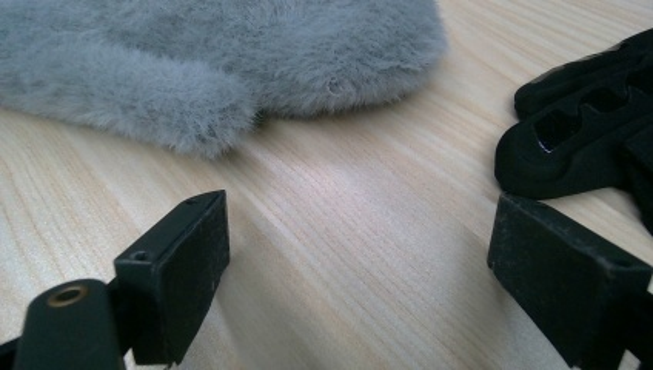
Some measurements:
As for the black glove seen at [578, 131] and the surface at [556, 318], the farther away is the black glove seen at [578, 131].
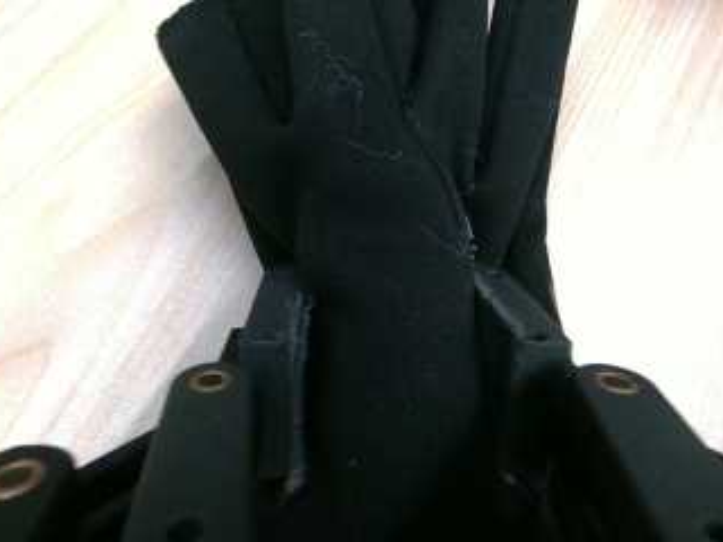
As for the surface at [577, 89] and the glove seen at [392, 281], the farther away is the surface at [577, 89].
